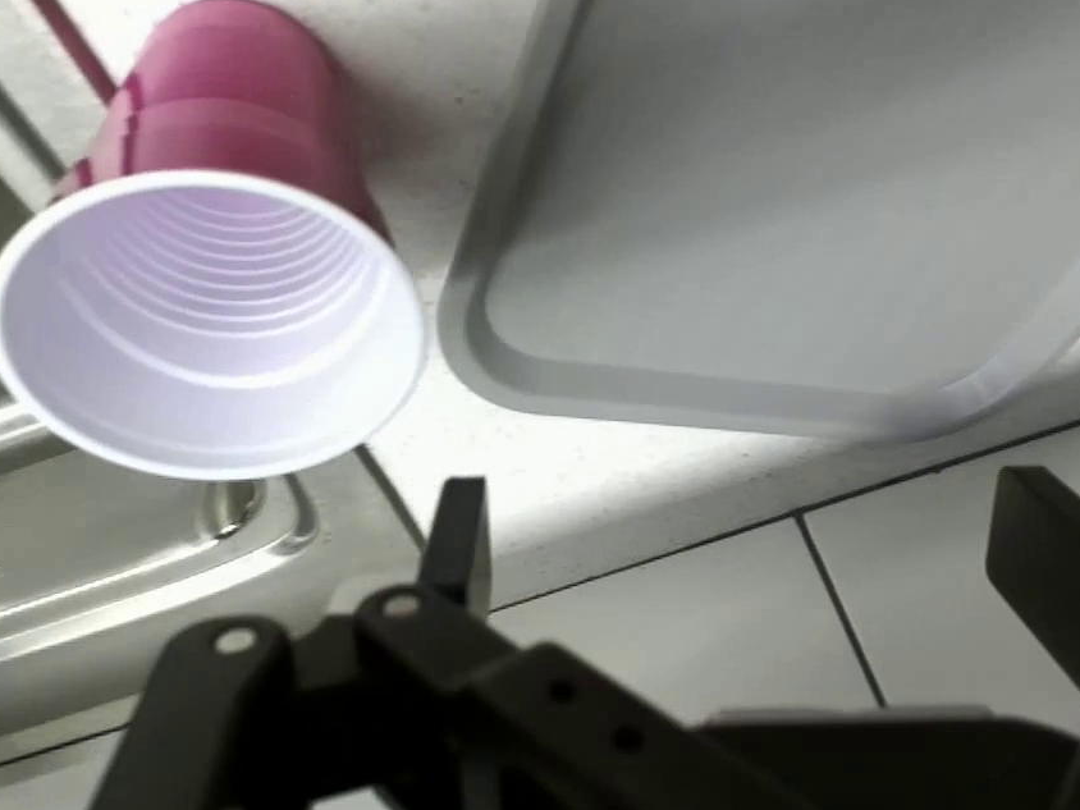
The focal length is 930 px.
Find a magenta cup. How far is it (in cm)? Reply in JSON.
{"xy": [206, 326], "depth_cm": 25.2}
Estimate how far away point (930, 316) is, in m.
0.433
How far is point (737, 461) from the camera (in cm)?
49.0
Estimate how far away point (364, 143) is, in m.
0.312
